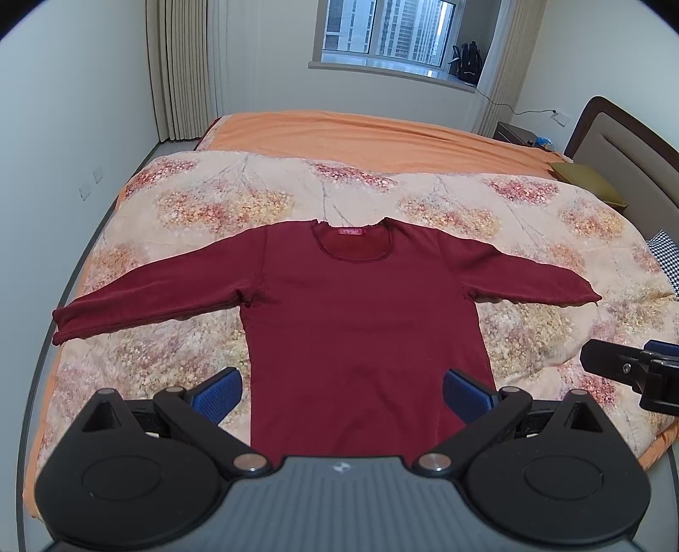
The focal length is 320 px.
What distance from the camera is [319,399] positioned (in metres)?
0.420

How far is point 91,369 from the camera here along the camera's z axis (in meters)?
0.382

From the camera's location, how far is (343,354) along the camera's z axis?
47.1cm

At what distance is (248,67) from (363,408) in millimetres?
2599

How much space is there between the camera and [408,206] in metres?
0.728

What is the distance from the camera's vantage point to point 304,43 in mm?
1901

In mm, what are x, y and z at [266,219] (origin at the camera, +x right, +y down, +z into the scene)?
(-156, -155, 622)

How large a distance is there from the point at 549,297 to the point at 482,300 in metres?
0.191

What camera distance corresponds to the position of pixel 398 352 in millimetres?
476

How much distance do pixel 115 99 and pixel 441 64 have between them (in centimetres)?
310.0

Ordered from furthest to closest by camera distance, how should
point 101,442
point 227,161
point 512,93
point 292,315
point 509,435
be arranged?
point 512,93
point 227,161
point 292,315
point 509,435
point 101,442

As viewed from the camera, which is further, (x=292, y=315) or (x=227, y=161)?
(x=227, y=161)

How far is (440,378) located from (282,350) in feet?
0.793

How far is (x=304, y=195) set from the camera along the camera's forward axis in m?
0.690

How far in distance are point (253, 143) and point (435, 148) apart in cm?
79.0

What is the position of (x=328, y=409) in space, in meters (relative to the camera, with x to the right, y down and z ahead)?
(-0.020, 0.155, 0.414)

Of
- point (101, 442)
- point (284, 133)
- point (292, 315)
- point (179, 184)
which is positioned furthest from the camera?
point (284, 133)

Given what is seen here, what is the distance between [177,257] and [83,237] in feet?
4.504

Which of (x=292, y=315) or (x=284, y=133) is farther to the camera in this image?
(x=284, y=133)

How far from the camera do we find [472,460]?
6.1cm

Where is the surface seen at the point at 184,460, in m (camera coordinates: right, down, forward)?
(-0.034, 0.036, 0.056)

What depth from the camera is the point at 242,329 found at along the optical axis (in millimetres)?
477

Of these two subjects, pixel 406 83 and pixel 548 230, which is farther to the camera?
pixel 406 83
